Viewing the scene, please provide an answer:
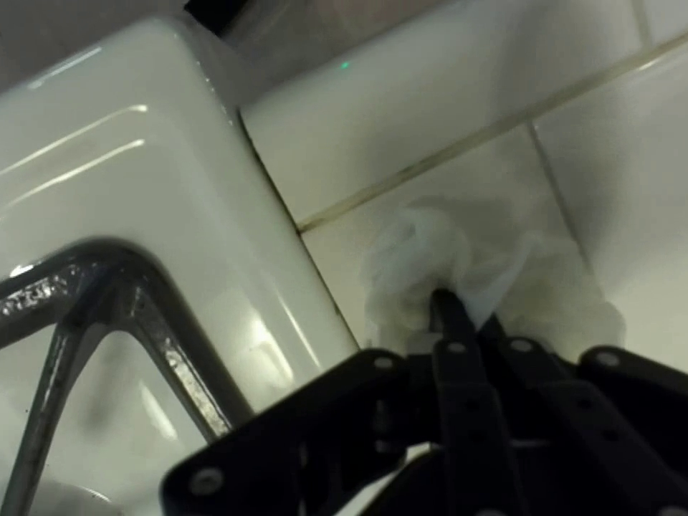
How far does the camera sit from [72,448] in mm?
194

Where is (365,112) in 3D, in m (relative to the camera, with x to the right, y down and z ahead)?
(0.007, -0.044, 0.159)

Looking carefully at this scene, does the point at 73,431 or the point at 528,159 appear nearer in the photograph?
the point at 528,159

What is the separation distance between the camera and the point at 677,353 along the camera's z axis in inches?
6.93

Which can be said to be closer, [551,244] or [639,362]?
[639,362]

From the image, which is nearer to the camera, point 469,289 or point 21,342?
point 469,289

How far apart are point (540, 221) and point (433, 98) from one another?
0.171 feet

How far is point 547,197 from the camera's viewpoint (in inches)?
6.48

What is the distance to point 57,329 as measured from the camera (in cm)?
16.9

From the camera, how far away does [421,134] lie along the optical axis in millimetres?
161

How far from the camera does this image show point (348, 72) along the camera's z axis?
0.521 ft

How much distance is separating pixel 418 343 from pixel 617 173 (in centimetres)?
8.3

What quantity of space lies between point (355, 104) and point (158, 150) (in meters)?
0.061

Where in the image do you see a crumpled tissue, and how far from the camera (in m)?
[417, 259], 0.163 m

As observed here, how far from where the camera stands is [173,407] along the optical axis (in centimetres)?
18.7

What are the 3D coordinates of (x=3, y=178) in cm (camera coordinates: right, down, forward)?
(-10.2, -2.4, 16.2)

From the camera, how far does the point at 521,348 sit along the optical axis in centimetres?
12.4

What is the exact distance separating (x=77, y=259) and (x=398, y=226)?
0.331 feet
